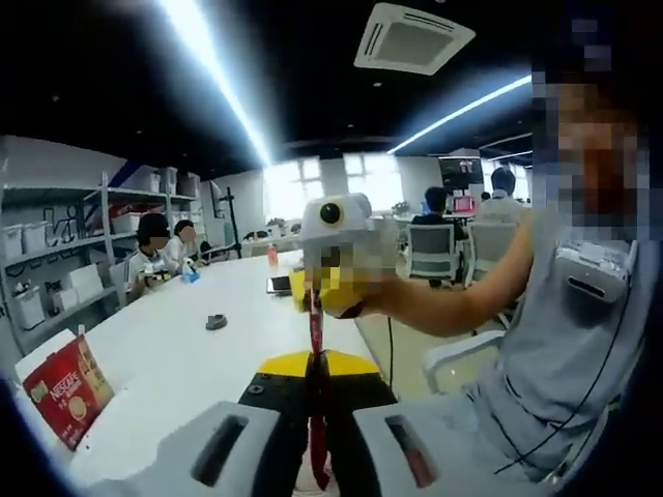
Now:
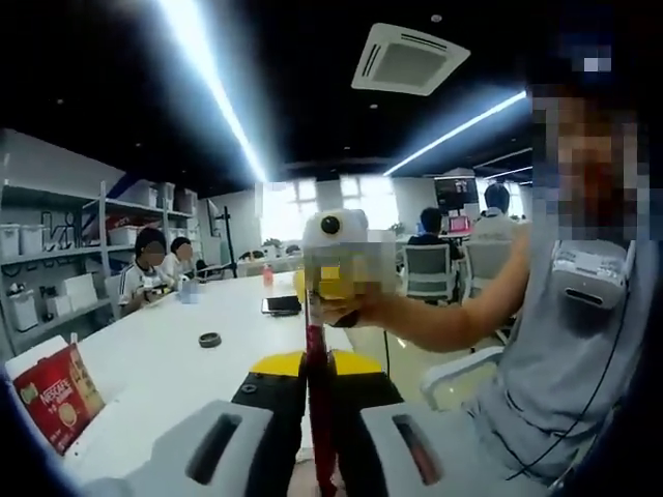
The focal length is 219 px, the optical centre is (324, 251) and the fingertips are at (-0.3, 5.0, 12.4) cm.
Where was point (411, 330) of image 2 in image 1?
[414, 315]
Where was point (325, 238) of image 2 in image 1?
[325, 228]
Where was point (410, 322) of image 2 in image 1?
[413, 308]
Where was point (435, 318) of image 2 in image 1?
[437, 303]
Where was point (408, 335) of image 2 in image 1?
[411, 321]
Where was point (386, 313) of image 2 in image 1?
[389, 300]
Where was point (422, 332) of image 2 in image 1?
[424, 317]
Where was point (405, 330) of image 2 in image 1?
[408, 316]
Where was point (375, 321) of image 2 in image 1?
[378, 309]
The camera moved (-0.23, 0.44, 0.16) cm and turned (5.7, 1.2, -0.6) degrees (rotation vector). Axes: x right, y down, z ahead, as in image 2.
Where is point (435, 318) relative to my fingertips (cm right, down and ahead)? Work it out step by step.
In image 1: (437, 303)
Lens distortion: too large to triangulate
Estimated depth ≈ 30.6 cm
Right of the camera ≈ 17.8 cm
Down from the camera ≈ 10.7 cm
From the fingertips = (right, down, depth) - fingertips = (17.8, 10.7, 30.6) - (-0.3, 5.0, 12.4) = (18.1, 5.7, 18.2) cm
Between the fingers? no
